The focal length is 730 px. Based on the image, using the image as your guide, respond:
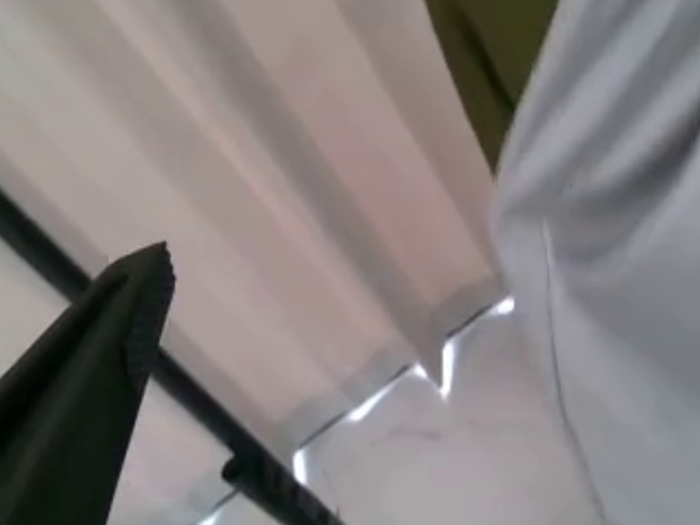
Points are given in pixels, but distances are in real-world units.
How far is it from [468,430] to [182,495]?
0.64 m

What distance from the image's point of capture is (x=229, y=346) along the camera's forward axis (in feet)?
4.71

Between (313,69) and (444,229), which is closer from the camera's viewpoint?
(313,69)

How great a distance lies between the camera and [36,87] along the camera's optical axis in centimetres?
109.3

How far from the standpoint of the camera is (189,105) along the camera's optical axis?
117.6cm

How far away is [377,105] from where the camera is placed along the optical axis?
4.217 feet

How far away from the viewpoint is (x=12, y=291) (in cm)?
117.8

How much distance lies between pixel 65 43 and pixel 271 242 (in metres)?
0.48

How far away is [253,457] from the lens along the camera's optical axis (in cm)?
58.6

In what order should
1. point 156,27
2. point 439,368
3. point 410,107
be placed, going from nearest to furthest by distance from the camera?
point 156,27 < point 410,107 < point 439,368

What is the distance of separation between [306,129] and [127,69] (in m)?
0.31

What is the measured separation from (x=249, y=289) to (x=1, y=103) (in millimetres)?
523

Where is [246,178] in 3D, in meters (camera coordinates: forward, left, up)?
(1.270, 0.176, 0.146)

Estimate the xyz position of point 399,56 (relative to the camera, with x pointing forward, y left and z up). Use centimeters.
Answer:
(125.6, -9.0, 35.8)

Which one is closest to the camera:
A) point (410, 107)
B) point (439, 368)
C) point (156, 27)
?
point (156, 27)

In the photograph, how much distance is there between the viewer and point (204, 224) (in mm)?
1287

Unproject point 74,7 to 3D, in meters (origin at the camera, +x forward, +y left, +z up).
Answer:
(1.056, 0.393, 0.365)

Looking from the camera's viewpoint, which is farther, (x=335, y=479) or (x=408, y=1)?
(x=335, y=479)

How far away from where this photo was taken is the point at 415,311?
1.51 meters

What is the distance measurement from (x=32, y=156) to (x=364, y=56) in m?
0.56

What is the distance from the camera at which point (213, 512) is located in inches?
63.69

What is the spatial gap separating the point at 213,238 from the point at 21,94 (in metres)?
0.39

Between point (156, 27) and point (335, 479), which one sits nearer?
point (156, 27)
